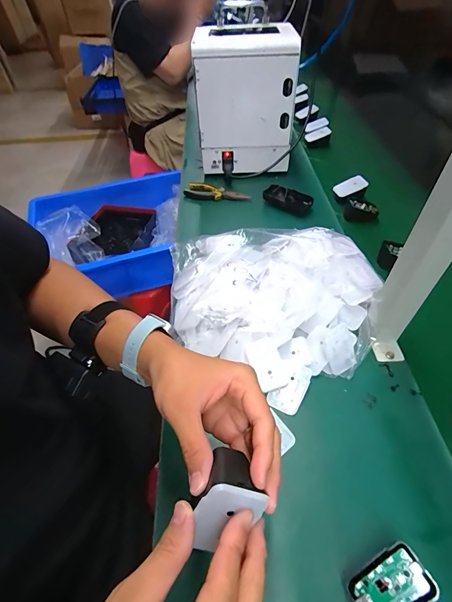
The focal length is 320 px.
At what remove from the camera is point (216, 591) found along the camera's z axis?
0.577 ft

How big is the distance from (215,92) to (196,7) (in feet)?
2.607

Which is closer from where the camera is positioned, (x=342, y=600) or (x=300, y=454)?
(x=342, y=600)

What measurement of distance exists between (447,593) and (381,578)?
0.066 m

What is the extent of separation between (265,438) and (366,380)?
27.2 centimetres

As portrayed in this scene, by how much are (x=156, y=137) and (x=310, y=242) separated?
3.770ft

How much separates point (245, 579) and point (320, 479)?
206 millimetres

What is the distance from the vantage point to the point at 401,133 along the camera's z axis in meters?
1.785

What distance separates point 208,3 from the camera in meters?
1.158

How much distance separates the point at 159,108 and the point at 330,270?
1224mm

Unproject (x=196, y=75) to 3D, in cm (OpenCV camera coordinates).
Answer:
(-6.1, -46.7, 66.1)

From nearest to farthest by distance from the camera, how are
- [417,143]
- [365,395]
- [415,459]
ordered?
[415,459] < [365,395] < [417,143]

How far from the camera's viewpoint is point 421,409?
0.416 m

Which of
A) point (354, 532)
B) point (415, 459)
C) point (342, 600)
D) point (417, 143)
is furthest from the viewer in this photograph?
point (417, 143)

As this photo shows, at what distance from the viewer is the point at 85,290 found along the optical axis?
1.237ft

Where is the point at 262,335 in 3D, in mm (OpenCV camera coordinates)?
(52, 49, 451)

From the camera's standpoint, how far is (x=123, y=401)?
56.1 centimetres

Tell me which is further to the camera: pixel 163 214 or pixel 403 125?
pixel 403 125

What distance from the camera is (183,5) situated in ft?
3.858

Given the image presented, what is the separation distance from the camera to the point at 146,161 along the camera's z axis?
151.2 centimetres

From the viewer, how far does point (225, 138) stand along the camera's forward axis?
2.493 feet

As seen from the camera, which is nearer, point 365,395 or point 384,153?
point 365,395

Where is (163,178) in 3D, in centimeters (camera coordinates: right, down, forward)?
(-21.2, -41.9, 108.8)
